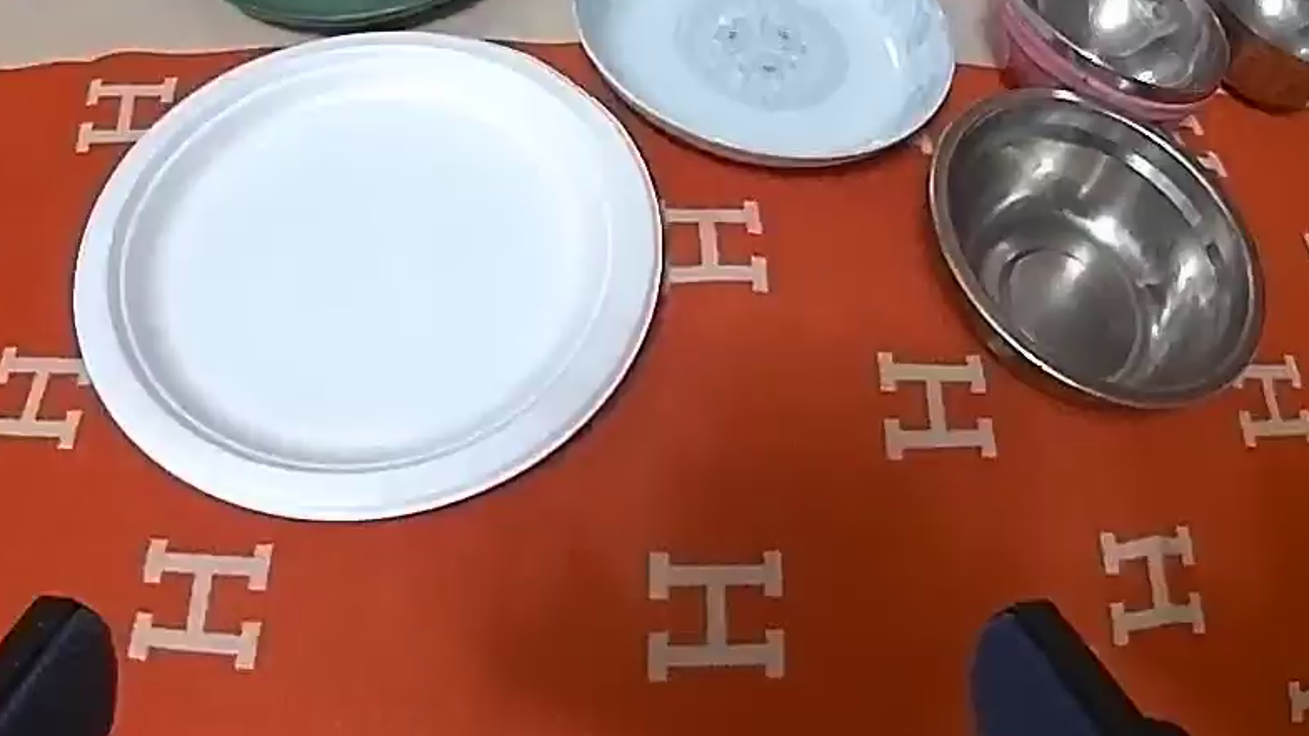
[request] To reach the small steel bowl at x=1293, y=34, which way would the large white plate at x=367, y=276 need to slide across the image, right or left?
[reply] right
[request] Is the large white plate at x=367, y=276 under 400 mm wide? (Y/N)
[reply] Y
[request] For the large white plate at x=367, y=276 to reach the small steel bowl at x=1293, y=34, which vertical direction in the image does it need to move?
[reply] up
